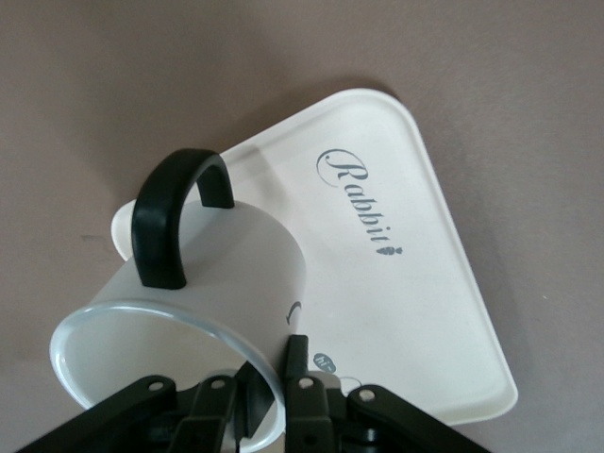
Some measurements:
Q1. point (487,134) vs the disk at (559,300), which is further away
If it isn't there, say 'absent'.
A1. absent

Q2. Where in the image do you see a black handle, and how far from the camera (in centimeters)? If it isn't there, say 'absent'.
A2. (169,221), 11.5 cm

